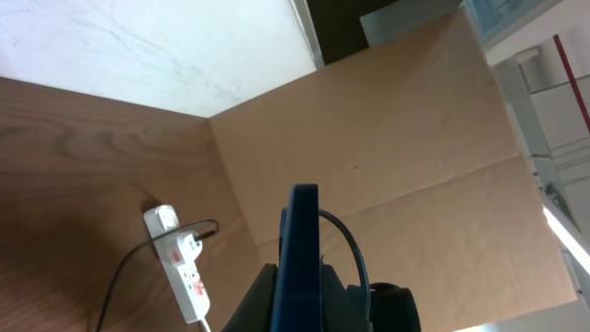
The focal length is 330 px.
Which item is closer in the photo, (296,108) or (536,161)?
(296,108)

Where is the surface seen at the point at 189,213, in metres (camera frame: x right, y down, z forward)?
(-0.225, 0.101, 0.704)

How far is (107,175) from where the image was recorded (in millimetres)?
512

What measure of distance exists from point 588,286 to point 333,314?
3.926m

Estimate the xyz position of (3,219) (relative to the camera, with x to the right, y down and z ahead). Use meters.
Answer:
(-0.303, 0.056, 0.343)

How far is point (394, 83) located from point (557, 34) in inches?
108.65

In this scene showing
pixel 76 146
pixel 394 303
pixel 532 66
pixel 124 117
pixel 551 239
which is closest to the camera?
pixel 394 303

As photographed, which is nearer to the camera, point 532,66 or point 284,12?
point 284,12

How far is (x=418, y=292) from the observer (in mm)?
883

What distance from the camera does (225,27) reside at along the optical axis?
1.600ft

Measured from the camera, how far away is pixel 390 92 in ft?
2.861

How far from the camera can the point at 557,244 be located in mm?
813

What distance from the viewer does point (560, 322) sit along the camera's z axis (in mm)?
3029

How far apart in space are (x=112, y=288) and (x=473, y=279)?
840mm

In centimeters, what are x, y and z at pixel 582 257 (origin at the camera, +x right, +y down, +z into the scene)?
(223.0, 71.3, 247.5)

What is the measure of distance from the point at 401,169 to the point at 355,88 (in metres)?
0.252

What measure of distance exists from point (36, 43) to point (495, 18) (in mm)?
3486

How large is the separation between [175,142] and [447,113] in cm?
68.1

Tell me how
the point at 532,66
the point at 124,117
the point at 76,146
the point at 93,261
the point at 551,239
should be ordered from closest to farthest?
the point at 93,261 < the point at 76,146 < the point at 124,117 < the point at 551,239 < the point at 532,66

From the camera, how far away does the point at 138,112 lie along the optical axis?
0.656m

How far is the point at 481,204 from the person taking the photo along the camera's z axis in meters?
0.843

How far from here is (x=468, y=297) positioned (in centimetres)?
85.9

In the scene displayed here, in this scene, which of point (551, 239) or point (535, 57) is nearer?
point (551, 239)
